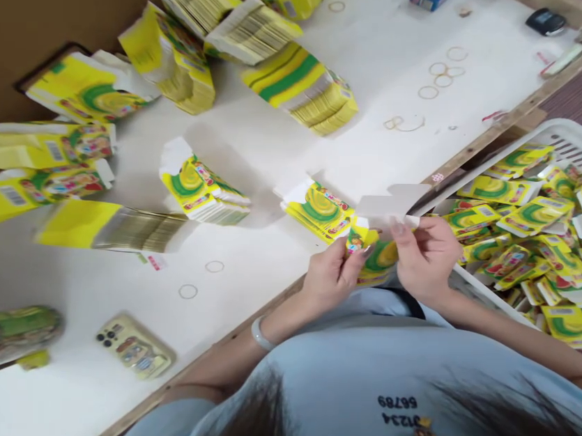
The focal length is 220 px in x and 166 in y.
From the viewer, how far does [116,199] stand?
488 millimetres

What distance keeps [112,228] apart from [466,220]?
0.635 m

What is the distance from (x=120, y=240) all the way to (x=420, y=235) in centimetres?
46.0

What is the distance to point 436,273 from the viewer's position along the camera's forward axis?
195 millimetres

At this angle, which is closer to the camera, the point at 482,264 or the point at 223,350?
the point at 223,350

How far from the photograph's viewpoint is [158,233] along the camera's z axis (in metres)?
0.428

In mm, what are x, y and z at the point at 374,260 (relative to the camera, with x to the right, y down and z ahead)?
(93, 61, 230)

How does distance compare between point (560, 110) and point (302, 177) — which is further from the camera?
point (560, 110)

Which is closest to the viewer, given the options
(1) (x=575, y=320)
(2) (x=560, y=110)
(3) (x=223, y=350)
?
(3) (x=223, y=350)

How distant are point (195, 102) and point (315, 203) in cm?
32.8

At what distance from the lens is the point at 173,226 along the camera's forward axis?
0.437 meters

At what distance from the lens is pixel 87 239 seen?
41.0 centimetres

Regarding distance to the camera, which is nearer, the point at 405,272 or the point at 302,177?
the point at 405,272

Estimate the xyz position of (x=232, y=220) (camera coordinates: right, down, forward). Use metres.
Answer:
(-0.094, 0.008, 0.400)

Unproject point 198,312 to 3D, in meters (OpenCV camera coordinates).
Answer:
(-0.164, 0.232, 0.427)

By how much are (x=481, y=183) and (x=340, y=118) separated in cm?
32.9

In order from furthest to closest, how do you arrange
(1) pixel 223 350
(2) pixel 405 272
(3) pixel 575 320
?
(3) pixel 575 320, (1) pixel 223 350, (2) pixel 405 272

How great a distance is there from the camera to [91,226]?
40.7 centimetres

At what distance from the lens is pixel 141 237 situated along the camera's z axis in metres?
0.422

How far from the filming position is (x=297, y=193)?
389 millimetres

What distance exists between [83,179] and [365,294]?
54.2 cm

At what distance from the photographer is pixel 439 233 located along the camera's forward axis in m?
0.194

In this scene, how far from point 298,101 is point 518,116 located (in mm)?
356
